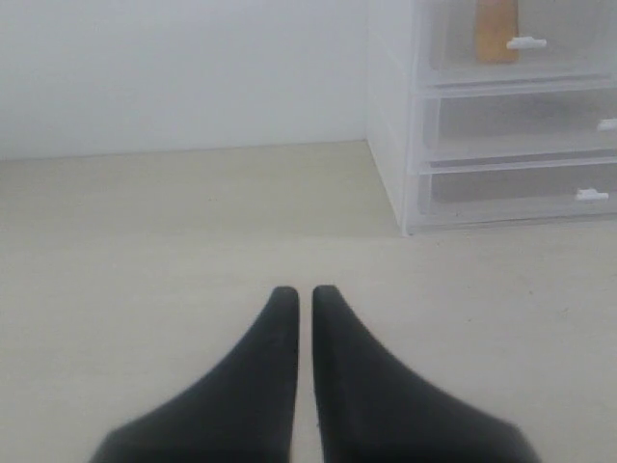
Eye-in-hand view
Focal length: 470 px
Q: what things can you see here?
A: there's a set of see-through drawers with white handles, a brownish-orange thing by the top one, a beige surface, a pale wall and two dark gripper fingers.
Q: is the point seen at column 496, row 29 more distant from the lens than pixel column 525, row 244
True or false?
A: False
Q: What distance separates pixel column 216, row 28 from the camera? In inches, please. Number only.
A: 23.6
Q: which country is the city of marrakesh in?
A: morocco
Q: How far are pixel column 525, row 244 and pixel column 334, row 273 from each other? In inches, please. Number only.
A: 7.3
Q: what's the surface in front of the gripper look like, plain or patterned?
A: mostly plain, with faint marks
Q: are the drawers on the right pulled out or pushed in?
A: they all look pushed in.
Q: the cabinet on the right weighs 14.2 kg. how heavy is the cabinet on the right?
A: it weighs 14.2 kg.
Q: Depth estimate for the shut top drawer seen at column 571, row 40, please. In inches, please. Number only.
A: 15.4
